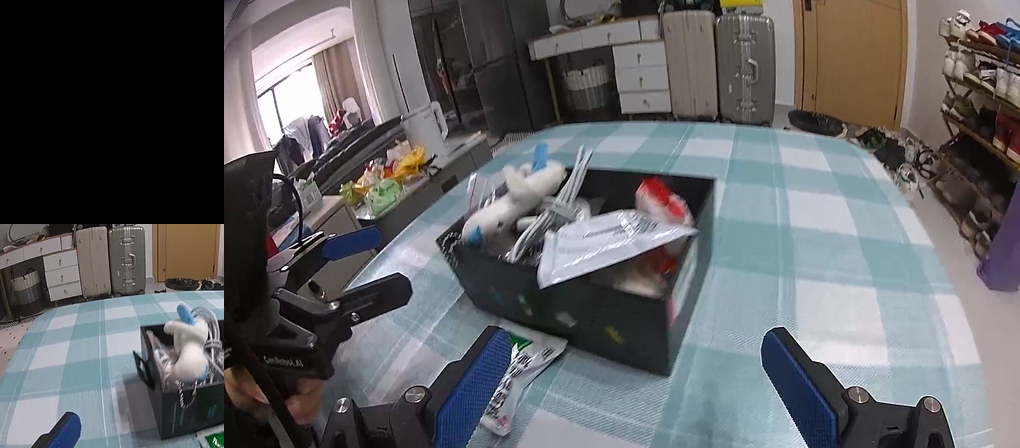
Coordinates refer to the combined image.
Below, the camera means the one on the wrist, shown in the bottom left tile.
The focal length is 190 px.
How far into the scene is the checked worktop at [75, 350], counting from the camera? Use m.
roughly 0.353 metres
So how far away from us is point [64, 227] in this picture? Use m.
roughly 1.643 metres
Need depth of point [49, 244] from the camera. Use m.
roughly 1.645 metres
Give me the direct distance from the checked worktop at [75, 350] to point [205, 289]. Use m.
roughly 1.874 metres
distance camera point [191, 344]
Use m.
roughly 0.171 metres
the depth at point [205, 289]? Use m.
roughly 1.823 metres
